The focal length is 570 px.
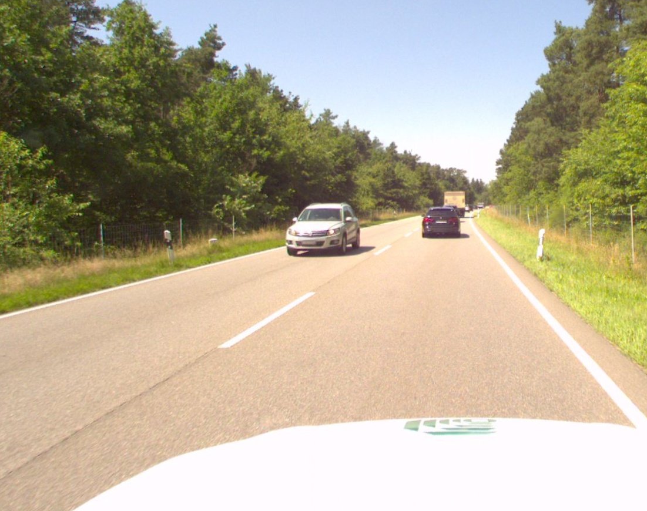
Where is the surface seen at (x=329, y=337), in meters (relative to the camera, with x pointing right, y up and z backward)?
(0.13, -0.93, -6.84)

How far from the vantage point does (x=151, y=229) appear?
2961 centimetres

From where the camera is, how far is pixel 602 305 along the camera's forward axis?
7.17 metres

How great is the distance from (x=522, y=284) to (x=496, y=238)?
1361cm

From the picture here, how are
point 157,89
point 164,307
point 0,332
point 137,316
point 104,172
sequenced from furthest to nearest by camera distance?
point 157,89 > point 104,172 > point 164,307 > point 137,316 > point 0,332

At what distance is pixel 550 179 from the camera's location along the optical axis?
175 feet

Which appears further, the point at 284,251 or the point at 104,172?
the point at 104,172

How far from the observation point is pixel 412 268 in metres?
13.7

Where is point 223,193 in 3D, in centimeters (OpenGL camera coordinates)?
(-512, 344, -3294)

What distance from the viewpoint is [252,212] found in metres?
32.3

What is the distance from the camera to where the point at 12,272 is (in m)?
17.1

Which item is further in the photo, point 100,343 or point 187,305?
point 187,305

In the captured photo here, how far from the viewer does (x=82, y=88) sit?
2337cm

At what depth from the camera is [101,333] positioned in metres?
7.92

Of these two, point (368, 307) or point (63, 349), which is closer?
point (63, 349)

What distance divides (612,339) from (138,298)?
7.96 m

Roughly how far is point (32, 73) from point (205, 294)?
15.0 meters

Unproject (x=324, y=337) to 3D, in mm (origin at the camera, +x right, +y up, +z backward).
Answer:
(80, -927, -6856)

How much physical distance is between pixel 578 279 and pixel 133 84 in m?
25.4

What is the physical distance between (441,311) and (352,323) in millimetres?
1441

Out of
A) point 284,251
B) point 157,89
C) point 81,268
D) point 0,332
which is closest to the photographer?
point 0,332

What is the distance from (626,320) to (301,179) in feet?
118

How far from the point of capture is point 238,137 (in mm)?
36805
